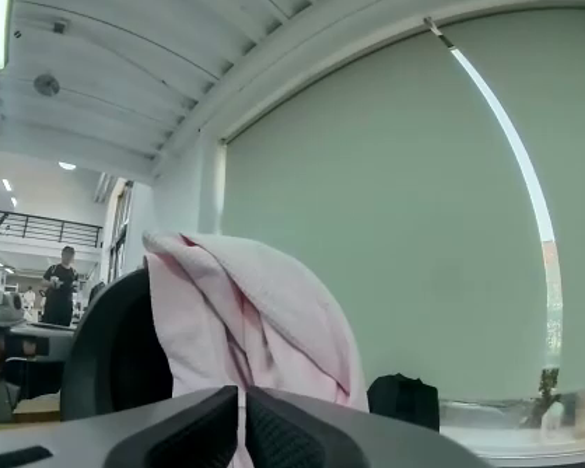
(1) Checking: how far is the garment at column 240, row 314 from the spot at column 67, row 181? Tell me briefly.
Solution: Around 8689 mm, point to point.
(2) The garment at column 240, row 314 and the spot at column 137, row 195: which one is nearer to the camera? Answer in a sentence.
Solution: It's the garment at column 240, row 314.
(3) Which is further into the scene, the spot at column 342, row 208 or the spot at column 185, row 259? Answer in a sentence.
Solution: The spot at column 342, row 208 is deeper.
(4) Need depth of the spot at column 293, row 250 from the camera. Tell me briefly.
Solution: Maybe 1183 mm.
